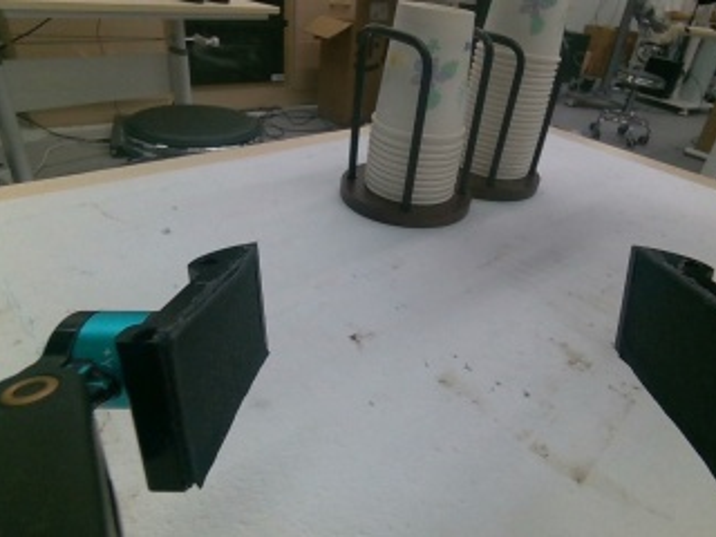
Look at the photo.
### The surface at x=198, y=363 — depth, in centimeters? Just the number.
7.8

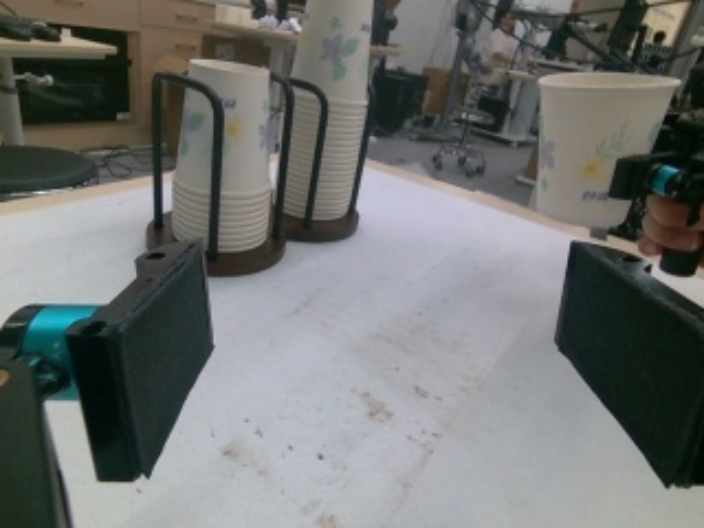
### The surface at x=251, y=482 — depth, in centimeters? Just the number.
19.3

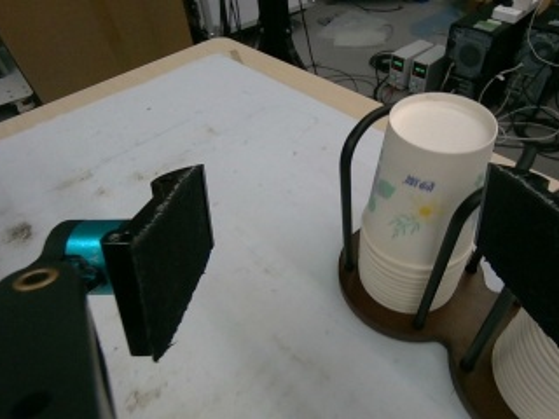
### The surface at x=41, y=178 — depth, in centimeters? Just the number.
41.2

